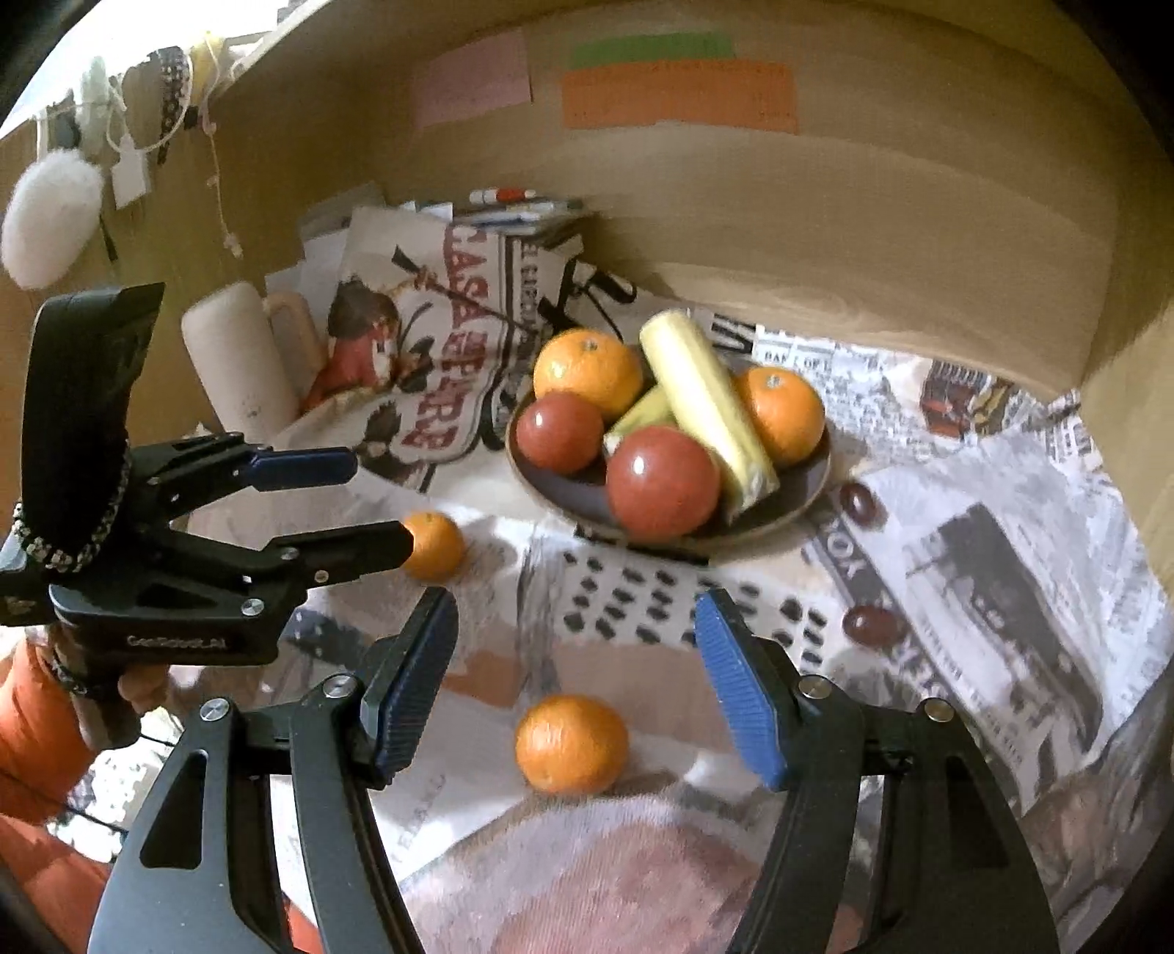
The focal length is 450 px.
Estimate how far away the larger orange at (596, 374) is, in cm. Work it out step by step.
Physical size ≈ 6.5 cm
Edge pixels: (539, 354), (641, 391)
Size in pixels = √((641 - 539)² + (391 - 354)²) = 109 px
Depth = focal length · physical size / size in pixels = 450 · 6.5 / 109 = 26.8 cm
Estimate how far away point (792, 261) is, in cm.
32.0
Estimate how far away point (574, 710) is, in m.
0.13
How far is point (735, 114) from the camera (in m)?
0.26
